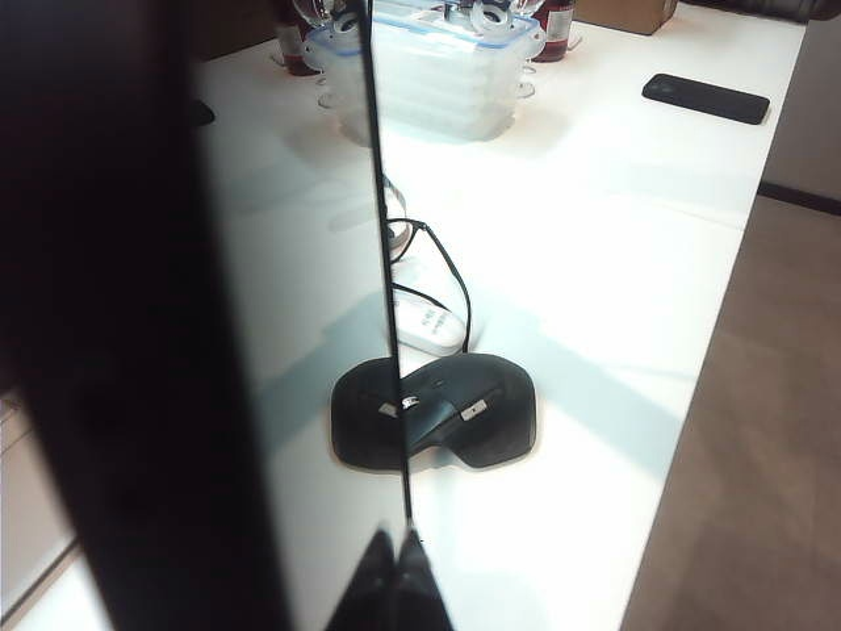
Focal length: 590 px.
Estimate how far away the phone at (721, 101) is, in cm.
80.5
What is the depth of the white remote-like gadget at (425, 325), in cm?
45.9
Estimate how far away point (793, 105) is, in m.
1.903
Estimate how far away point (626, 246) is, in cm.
58.3
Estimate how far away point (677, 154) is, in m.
0.735
